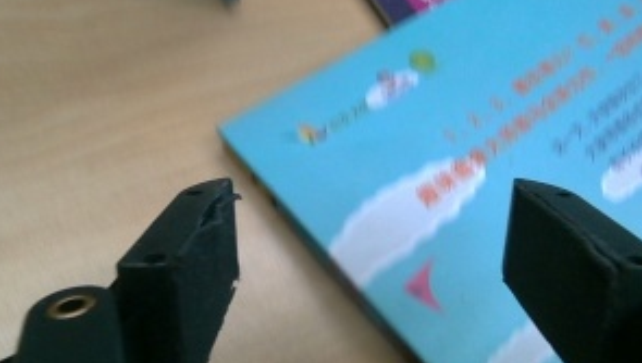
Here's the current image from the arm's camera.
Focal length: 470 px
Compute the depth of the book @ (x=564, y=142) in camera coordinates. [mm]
162

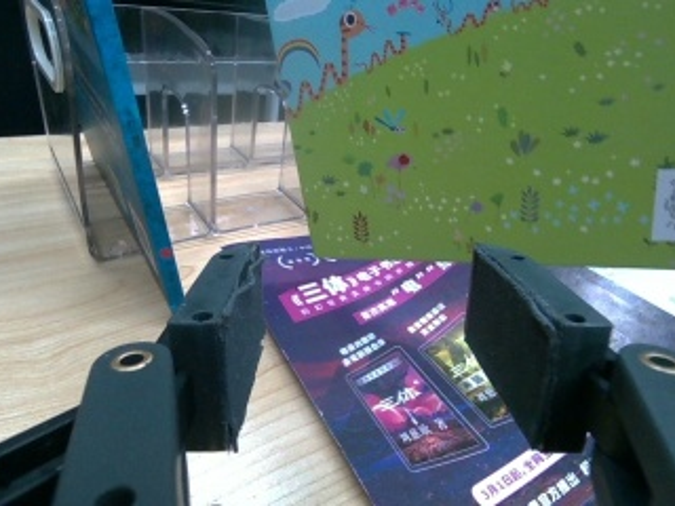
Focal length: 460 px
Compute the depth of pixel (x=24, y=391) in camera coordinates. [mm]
201

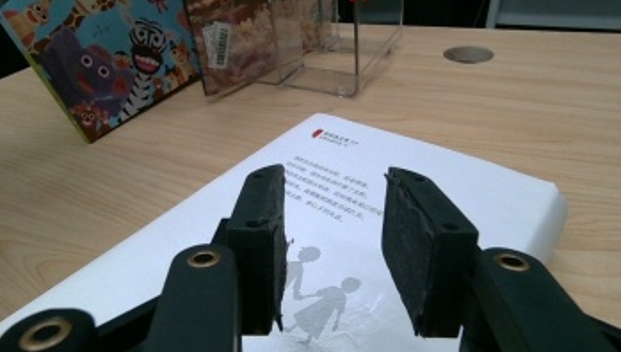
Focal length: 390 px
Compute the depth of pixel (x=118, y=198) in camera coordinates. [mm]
269

